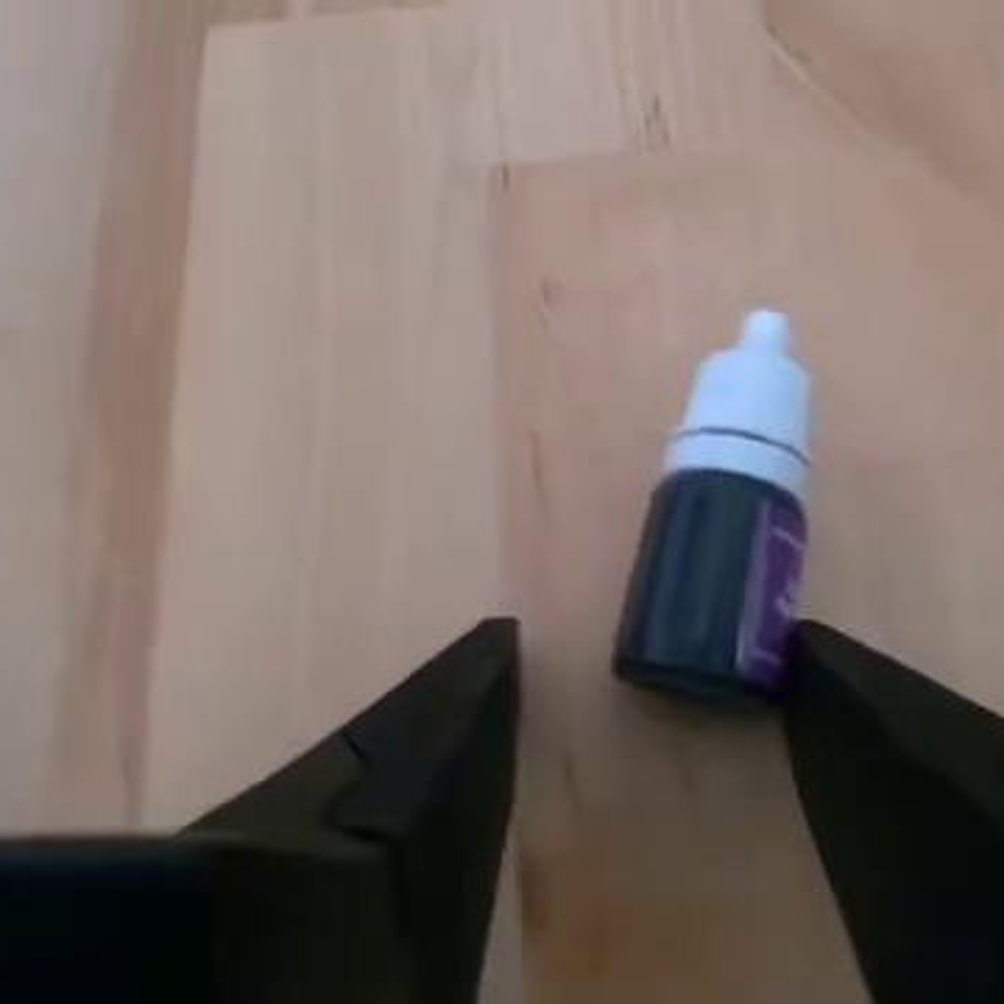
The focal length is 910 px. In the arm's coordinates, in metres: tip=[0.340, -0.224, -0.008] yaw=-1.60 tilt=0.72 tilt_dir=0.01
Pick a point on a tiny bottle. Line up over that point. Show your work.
Tiny bottle: pixel (729, 545)
Where the gripper would land: (656, 667)
Gap right in the picture ~ 0.008 m
Gap up in the picture ~ 0.009 m
Picture right, in the arm's axes = (cos(yaw), sin(yaw)) = (cos(-1.60), sin(-1.60)) = (-0.029, -1.000)
Picture up, in the arm's axes = (-sin(yaw), cos(yaw)) = (1.000, -0.029)
Move = gap right * picture right + gap up * picture up = 0.008 * (-0.029, -1.000) + 0.009 * (1.000, -0.029) = (0.009, -0.008) m
New position = tip + move = (0.340, -0.224) + (0.009, -0.008) = (0.349, -0.232) m
Distance to move = sqrt(0.009**2 + (-0.008)**2) = 0.012 m
Lined up before the move (within 0.02 m)? 0.012 < 0.02, so yes
